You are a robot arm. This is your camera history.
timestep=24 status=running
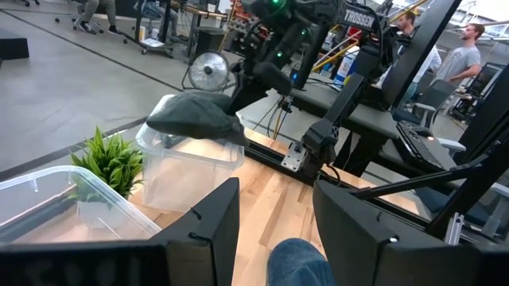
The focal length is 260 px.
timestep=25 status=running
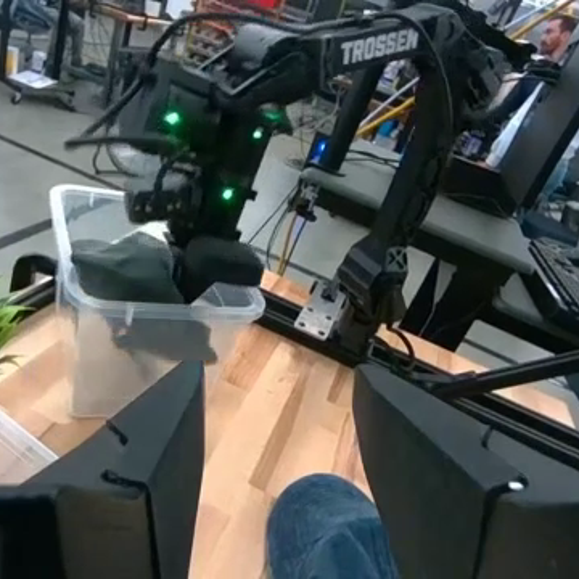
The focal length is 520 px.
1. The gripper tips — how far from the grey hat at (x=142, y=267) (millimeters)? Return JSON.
{"answer_mm": 383}
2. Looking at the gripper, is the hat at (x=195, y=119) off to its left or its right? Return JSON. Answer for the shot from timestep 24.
{"answer": "left"}
